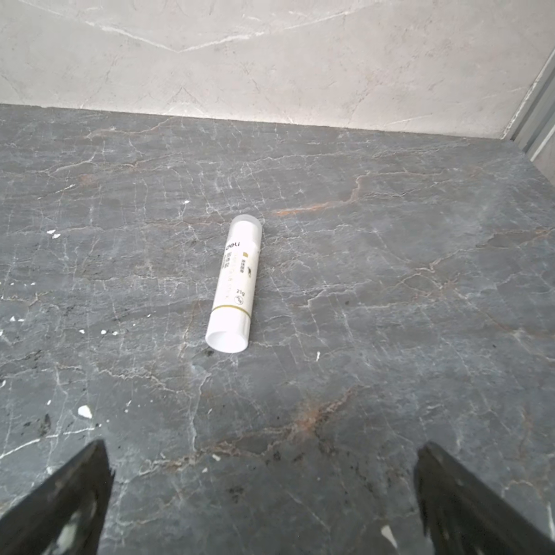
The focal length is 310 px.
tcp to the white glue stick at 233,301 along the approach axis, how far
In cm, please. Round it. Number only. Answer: 10
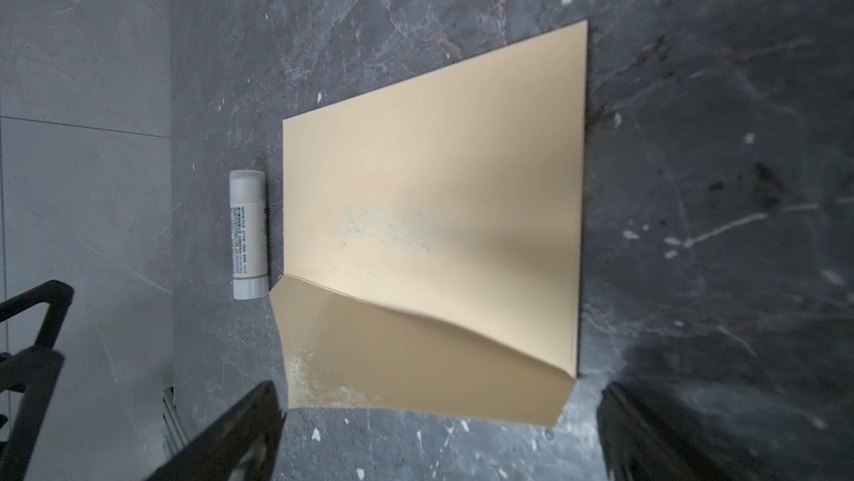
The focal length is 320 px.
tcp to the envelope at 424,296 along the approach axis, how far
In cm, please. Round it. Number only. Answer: 6
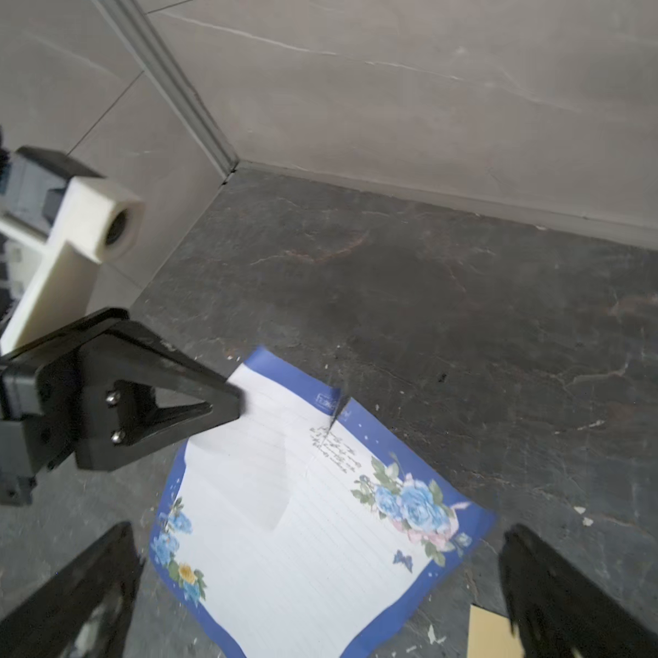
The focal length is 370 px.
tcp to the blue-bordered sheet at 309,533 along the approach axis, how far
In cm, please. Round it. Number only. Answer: 7
